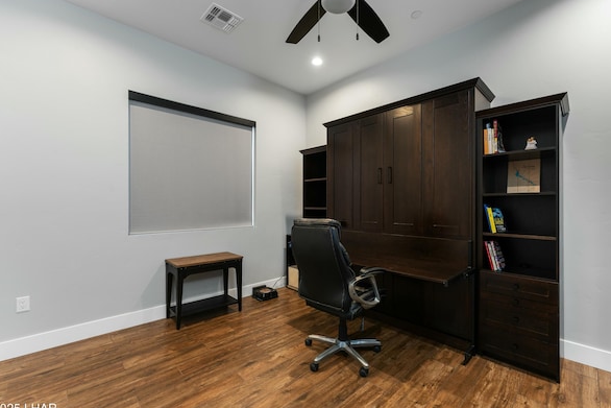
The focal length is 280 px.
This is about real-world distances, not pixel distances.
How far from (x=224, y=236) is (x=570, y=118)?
3848 millimetres

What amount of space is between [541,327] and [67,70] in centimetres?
465

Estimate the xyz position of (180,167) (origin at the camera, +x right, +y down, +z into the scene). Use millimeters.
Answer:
(-1522, -447, 3461)

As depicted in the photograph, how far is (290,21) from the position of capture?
2.92 meters

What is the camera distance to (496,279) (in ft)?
7.37

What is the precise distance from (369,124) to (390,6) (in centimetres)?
112

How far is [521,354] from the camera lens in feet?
6.89

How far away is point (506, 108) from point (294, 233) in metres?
2.03

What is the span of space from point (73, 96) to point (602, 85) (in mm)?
4646

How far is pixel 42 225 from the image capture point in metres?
2.58

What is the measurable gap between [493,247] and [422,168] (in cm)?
94

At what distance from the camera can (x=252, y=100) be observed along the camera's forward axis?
4.09 meters

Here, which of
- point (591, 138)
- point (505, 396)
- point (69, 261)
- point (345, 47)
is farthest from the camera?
point (345, 47)

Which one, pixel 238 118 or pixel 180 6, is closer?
pixel 180 6

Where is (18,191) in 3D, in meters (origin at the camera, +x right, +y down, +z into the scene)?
(-2.47, -0.11, 2.49)

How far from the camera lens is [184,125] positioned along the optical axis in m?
3.49

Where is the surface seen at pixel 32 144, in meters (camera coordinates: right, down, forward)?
(-2.41, -0.52, 2.55)

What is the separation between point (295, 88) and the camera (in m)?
4.52

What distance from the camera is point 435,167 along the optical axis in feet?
8.55

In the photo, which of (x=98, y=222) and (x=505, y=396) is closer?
(x=505, y=396)

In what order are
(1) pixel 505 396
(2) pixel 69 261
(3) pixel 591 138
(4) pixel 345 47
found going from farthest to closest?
(4) pixel 345 47 > (2) pixel 69 261 > (3) pixel 591 138 > (1) pixel 505 396

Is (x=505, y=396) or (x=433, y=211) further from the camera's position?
(x=433, y=211)

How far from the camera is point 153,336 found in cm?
281
